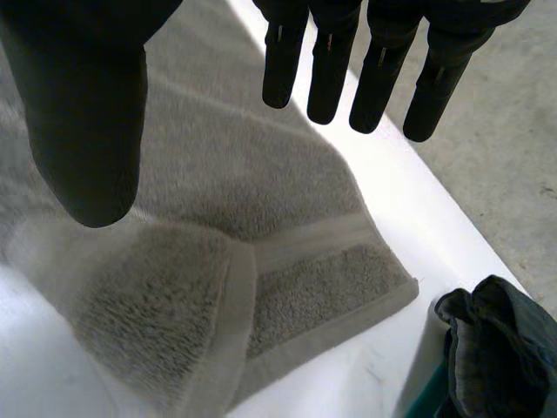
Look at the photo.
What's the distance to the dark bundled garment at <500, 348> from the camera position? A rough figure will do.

Around 24 centimetres.

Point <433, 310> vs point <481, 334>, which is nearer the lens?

Point <481, 334> is the nearer one.

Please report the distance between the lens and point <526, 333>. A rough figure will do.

Roughly 23 centimetres from the viewpoint.

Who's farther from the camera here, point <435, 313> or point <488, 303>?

Point <435, 313> is further.

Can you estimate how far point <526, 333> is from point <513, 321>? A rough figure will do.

Looks like 2 centimetres.

